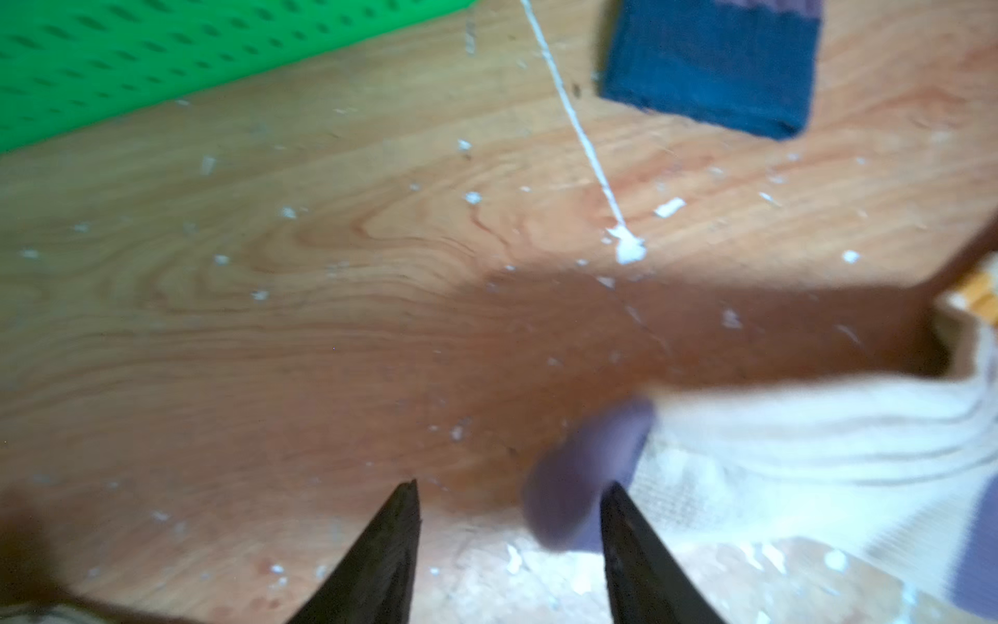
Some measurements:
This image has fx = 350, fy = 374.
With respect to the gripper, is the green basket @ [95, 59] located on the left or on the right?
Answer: Left
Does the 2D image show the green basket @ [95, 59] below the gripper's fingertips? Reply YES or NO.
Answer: NO
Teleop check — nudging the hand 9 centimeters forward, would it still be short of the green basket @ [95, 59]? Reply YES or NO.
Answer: NO
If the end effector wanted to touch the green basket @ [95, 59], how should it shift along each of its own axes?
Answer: Left by 10.5 centimeters, up by 9.9 centimeters and forward by 4.3 centimeters
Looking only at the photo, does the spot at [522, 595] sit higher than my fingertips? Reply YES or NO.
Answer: NO
